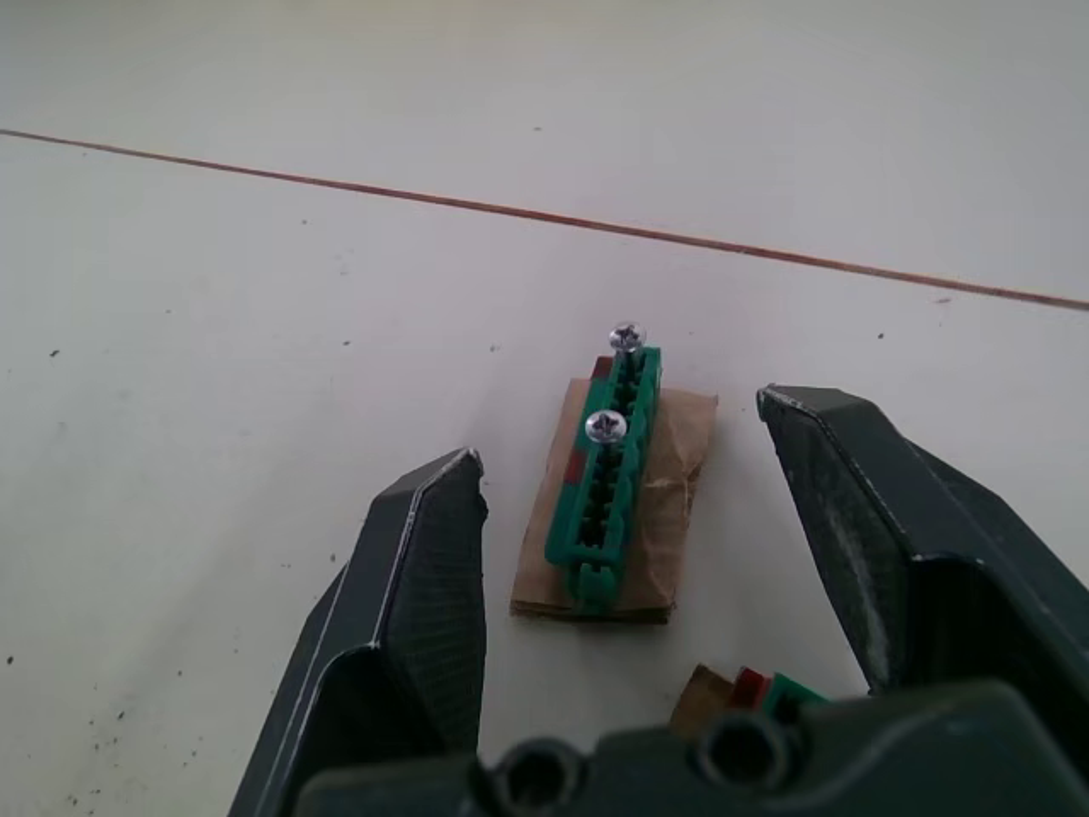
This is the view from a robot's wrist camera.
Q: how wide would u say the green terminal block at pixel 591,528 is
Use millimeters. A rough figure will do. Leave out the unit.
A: 11
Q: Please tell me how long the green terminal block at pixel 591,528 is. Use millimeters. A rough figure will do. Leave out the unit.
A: 40
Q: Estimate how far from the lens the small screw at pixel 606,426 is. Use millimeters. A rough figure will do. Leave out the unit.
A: 101
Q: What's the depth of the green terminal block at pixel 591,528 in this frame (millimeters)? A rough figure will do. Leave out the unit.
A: 92
